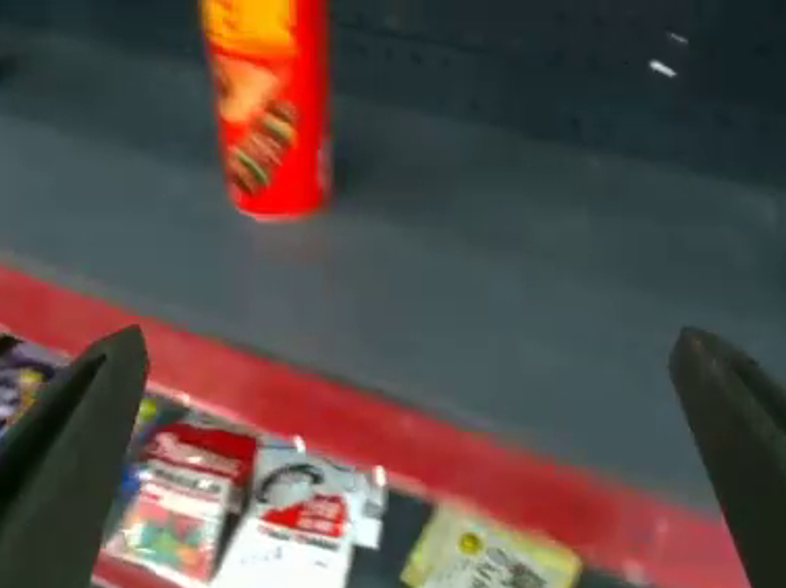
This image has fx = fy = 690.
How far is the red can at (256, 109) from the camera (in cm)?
39.5
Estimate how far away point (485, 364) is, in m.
0.35
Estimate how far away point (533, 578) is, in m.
0.69
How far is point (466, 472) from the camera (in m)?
0.32
